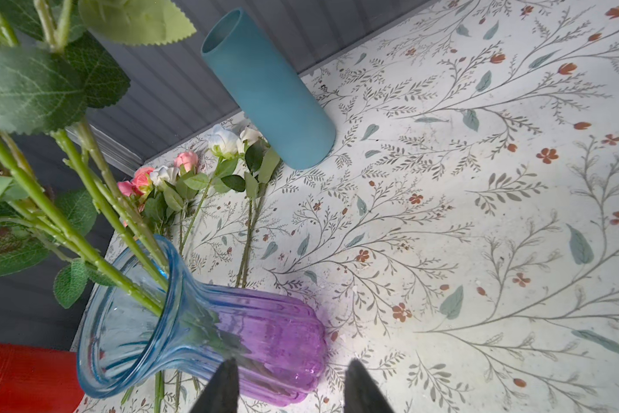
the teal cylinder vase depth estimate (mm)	349
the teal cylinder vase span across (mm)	83
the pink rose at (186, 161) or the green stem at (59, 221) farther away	pink rose
